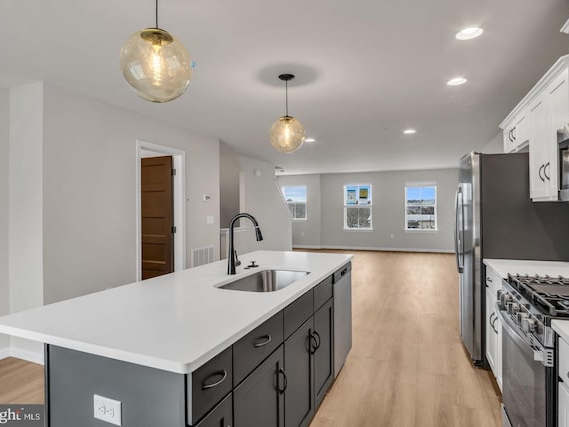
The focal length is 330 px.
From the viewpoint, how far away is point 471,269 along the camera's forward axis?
2794mm

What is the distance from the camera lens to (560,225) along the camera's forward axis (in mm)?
2560

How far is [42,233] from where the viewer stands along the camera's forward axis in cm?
306

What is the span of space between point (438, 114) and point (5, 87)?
4.60m

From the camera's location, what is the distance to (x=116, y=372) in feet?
3.60

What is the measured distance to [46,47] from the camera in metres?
2.43

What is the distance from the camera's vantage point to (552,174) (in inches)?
82.4

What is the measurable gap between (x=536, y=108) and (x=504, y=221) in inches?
34.8

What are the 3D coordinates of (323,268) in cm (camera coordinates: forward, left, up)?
(236, -28, -39)

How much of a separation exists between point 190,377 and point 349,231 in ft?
32.5

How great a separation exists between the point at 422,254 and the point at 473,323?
23.2ft

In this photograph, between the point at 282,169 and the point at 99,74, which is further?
the point at 282,169

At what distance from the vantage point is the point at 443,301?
4746 mm

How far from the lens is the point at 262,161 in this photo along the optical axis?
7810mm

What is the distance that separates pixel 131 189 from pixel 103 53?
1.74 m

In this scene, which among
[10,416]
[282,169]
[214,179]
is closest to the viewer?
[10,416]

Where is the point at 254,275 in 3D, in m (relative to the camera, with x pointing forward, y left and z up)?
(2.32, 0.21, -0.43)

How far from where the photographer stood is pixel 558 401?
128cm

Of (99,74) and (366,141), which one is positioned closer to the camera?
(99,74)

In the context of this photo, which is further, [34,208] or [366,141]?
[366,141]

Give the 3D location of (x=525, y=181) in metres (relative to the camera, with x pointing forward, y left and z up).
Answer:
(2.60, -1.94, 0.26)

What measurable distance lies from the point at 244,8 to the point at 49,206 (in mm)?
2529

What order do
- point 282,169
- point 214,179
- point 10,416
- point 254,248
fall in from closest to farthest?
1. point 10,416
2. point 214,179
3. point 254,248
4. point 282,169
